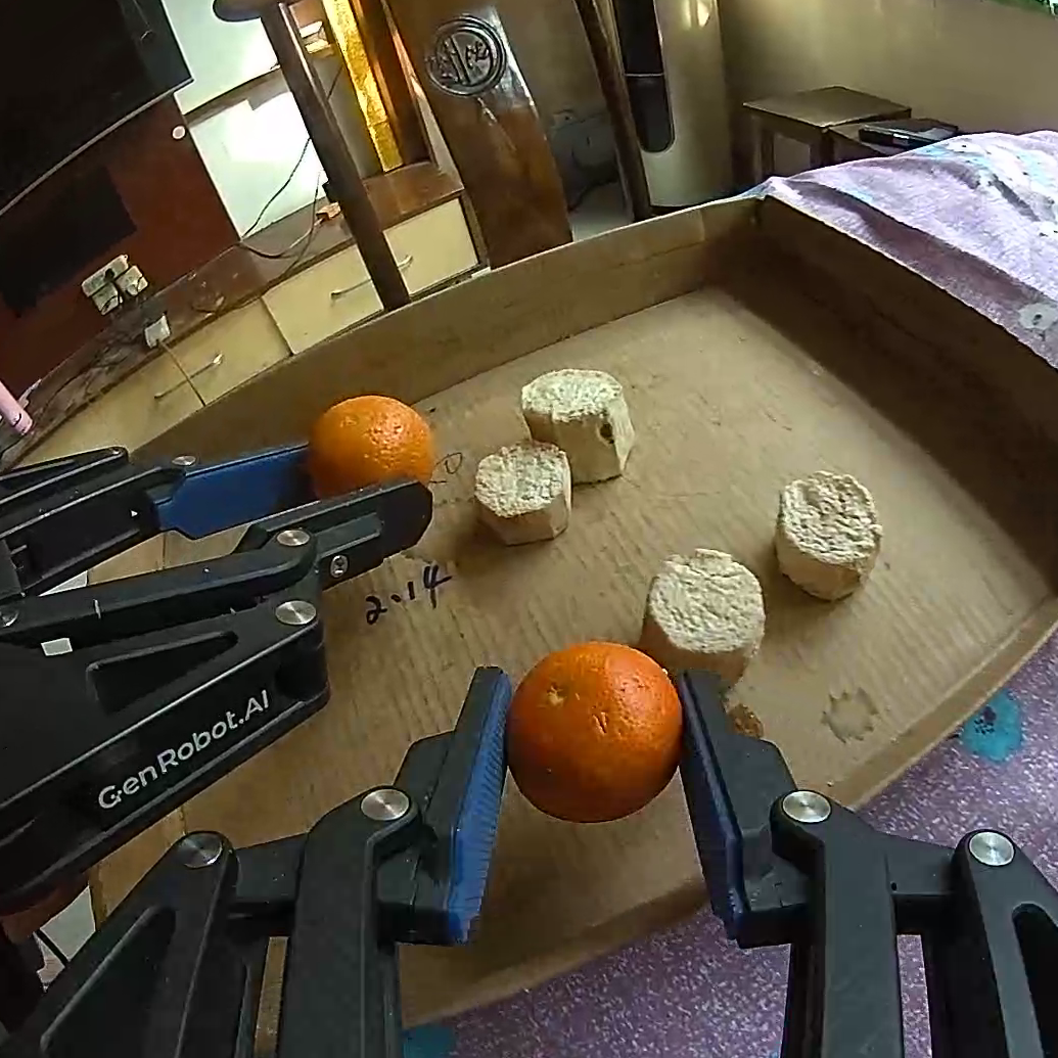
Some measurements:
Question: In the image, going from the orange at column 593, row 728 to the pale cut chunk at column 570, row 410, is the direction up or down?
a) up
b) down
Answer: a

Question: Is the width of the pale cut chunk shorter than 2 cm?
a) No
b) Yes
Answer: a

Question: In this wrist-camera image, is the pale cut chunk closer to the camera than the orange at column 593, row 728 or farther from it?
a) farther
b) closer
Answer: a

